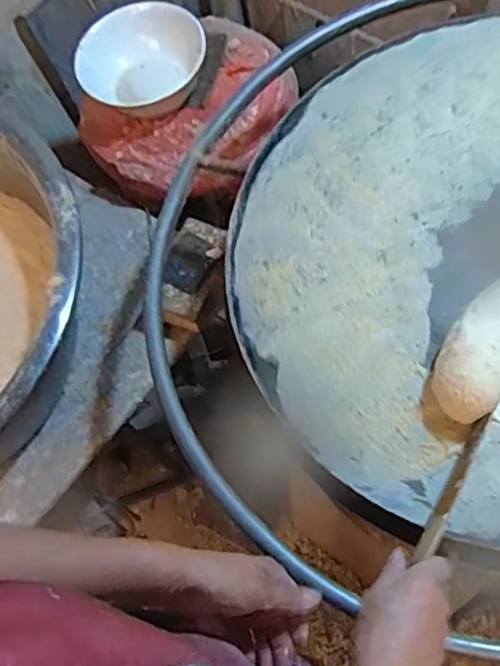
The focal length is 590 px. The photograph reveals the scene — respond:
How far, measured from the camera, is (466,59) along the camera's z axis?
73.9cm

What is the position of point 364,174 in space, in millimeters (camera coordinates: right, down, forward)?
(134, -162, 687)

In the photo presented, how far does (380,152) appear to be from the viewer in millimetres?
697

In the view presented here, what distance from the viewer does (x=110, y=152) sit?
0.975 metres

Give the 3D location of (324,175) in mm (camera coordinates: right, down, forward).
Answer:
(91, -161, 697)

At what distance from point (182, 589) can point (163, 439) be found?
105.1 centimetres

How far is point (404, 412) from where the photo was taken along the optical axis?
535mm

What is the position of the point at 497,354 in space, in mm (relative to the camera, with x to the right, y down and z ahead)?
(215, 23, 486)

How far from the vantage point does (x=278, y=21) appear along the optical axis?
132.2 centimetres

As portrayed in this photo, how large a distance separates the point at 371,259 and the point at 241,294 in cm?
13.9

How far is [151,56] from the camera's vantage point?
3.328 ft

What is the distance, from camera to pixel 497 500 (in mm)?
474

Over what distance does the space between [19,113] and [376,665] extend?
1087mm

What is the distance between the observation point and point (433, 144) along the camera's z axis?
687mm

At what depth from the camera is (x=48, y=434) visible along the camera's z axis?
2.770 ft
